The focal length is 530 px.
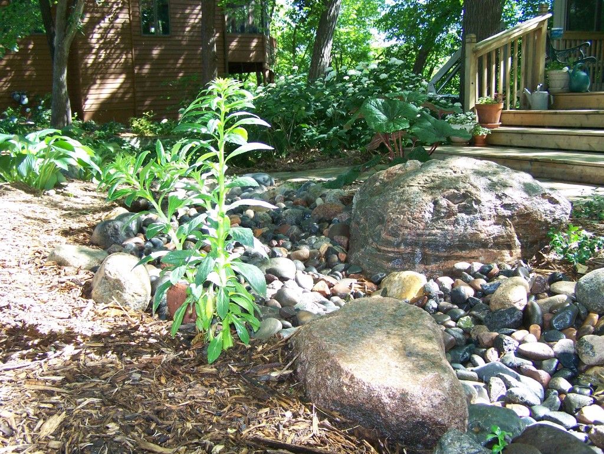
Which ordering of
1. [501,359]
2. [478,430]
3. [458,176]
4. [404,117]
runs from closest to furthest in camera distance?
[478,430], [501,359], [458,176], [404,117]

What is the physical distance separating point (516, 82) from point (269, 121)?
370 centimetres

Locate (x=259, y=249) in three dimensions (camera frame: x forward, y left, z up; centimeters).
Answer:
(353, 28, -15)

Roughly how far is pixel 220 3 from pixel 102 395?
48.7ft

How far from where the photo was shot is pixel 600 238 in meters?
3.42

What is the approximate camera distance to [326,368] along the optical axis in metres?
2.07

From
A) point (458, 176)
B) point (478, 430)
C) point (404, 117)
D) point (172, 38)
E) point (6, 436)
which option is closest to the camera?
point (6, 436)

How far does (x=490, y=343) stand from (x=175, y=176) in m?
1.89

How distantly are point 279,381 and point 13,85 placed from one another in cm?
1549

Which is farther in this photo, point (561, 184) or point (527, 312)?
point (561, 184)

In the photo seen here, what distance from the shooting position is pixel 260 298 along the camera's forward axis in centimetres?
312

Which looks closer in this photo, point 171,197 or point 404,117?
point 171,197

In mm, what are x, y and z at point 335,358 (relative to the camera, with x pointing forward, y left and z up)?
(2076, -131, -519)

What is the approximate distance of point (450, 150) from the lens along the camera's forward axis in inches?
254

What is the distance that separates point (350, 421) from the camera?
1.98m

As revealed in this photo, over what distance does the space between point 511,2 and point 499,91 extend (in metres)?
18.5

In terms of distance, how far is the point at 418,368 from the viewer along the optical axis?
2.02m

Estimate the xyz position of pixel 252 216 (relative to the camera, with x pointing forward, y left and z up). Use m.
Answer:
(4.98, 0.47, 0.09)

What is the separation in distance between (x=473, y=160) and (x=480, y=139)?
333cm

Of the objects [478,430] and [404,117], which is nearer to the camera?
[478,430]

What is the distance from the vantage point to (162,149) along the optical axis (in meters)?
2.55

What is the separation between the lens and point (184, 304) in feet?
7.30

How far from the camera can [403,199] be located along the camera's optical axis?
3633 millimetres
